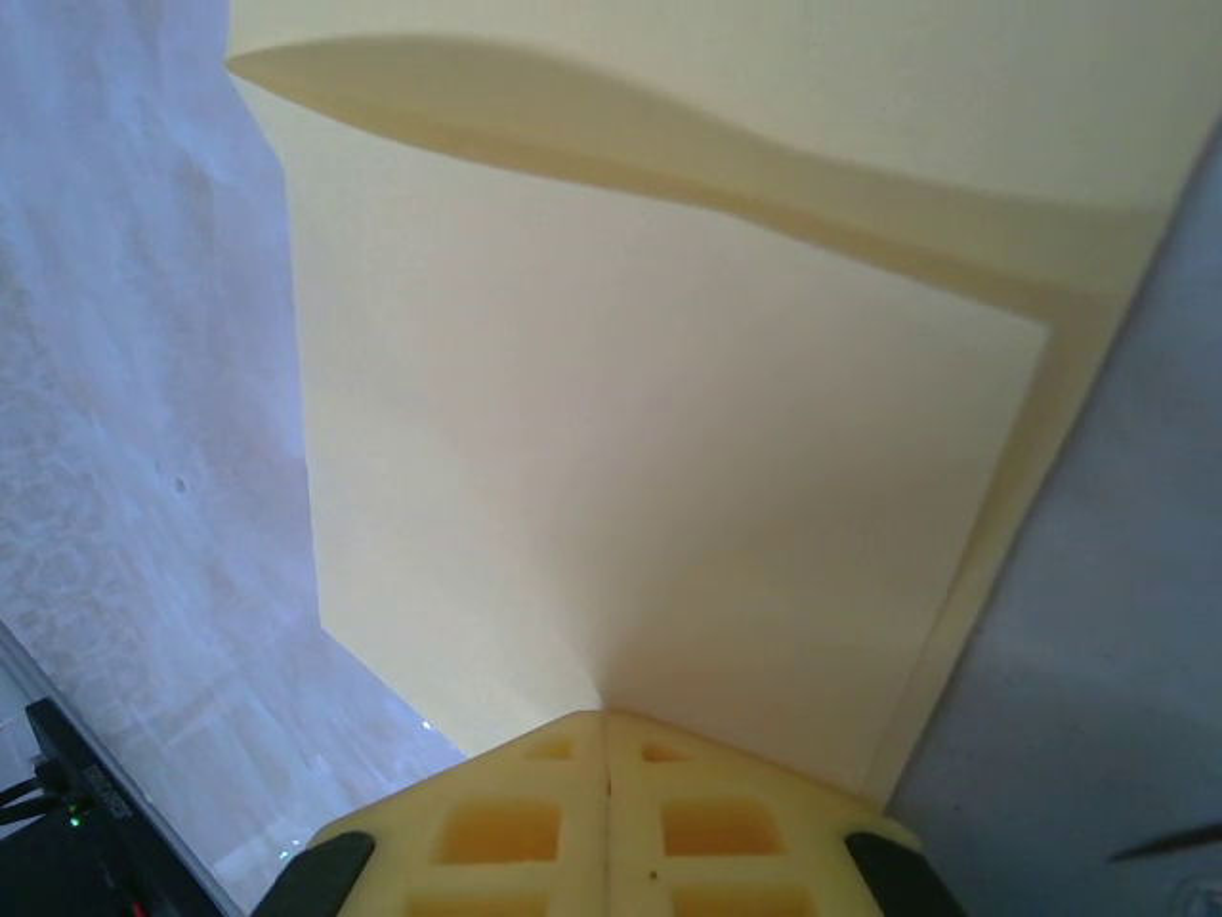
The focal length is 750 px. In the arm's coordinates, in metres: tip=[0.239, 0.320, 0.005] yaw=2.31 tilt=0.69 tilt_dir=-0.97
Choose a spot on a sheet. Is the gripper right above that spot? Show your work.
Sheet: pixel (669, 440)
Going straight down, the gripper lands at: (616, 750)
Error right in the picture ≈ 0.008 m
Error up in the picture ≈ 0.043 m
Picture right, in the arm's axes = (cos(yaw), sin(yaw)) = (cos(2.31), sin(2.31)) = (-0.674, 0.739)
Picture up, in the arm's axes = (-sin(yaw), cos(yaw)) = (-0.739, -0.674)
Move = error right * picture right + error up * picture up = 0.008 * (-0.674, 0.739) + 0.043 * (-0.739, -0.674) = (-0.037, -0.023) m
Goal = tip + move = (0.239, 0.320) + (-0.037, -0.023) = (0.202, 0.297) m
Length of the move = sqrt((-0.037)^2 + (-0.023)^2) = 0.044 m
Lined up (within 0.02 m)? 0.044 >= 0.02, so no
